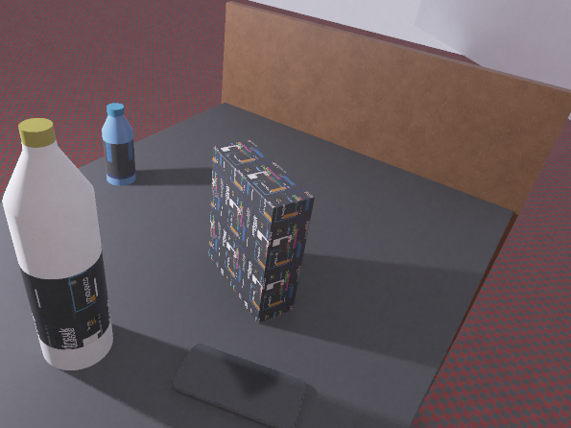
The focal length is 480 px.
Measure the spot at [193, 383] to the box at [257, 227], straight line. (in millimetres) Leave out the unit.
207

If I'm looking through this camera, how far away is the spot at [38, 154] (millimetres)? Leave out the unit.
438

Please report the distance between the lens and the box at [257, 227]. (in millimetres) Leave out the unit.
614

Check which of the bottle at [59, 250] and the spot at [411, 164] is farther from the camera.
spot at [411, 164]

